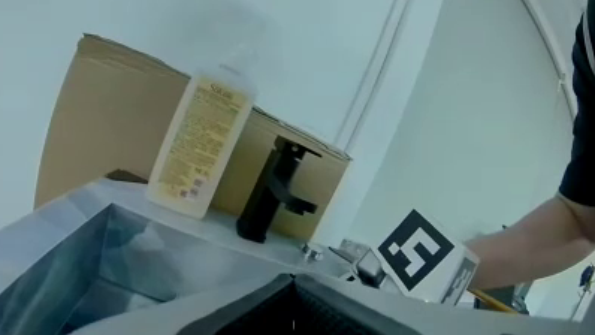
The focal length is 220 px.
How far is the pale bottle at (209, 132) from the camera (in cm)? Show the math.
Real size ~ 9.5 cm
Endpoints: (174, 117), (235, 144)
Apparent size = sqrt((235 - 174)**2 + (144 - 117)**2) = 67 px
Distance from the camera = focal length * real size / apparent size = 220 * 9.5 / 67 = 31.2 cm
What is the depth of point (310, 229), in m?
0.485
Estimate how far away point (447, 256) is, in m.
0.144
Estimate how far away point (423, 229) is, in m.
0.170
